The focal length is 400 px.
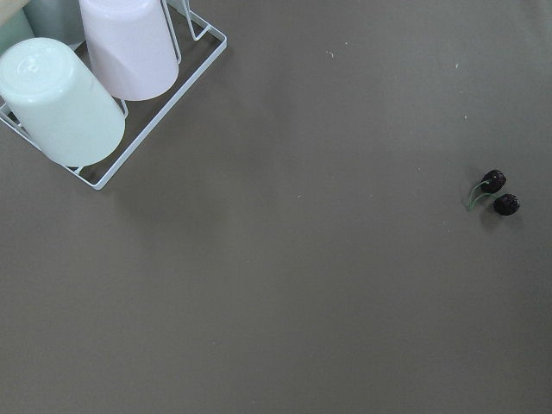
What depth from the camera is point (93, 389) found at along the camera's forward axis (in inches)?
14.95

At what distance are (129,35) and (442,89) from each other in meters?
0.38

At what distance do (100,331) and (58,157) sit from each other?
17.3 centimetres

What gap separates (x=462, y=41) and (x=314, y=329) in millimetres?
412

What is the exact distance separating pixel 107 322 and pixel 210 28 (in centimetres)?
34.3

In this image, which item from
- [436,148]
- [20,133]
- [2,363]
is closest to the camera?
[2,363]

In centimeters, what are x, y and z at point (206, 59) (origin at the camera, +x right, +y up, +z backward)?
(-8.2, 17.5, -46.8)

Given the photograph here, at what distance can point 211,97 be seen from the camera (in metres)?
0.46

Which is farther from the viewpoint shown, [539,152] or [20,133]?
[539,152]

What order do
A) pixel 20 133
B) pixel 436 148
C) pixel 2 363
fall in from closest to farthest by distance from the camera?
1. pixel 2 363
2. pixel 20 133
3. pixel 436 148

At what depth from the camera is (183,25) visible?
1.553ft

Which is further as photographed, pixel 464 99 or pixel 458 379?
pixel 464 99

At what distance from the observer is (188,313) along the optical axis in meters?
0.41

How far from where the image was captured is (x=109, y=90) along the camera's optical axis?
34.9 cm

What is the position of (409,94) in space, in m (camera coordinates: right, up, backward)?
(0.164, 0.142, -0.494)

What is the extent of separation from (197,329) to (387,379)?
0.20m

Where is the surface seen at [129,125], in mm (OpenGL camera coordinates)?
(-161, 92, -440)

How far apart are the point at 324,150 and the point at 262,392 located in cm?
26.7

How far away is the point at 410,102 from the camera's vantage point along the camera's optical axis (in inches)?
19.38

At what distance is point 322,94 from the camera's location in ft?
1.57

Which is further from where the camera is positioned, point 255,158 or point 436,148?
point 436,148

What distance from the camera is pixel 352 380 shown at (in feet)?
1.35

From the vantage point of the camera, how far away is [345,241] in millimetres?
443
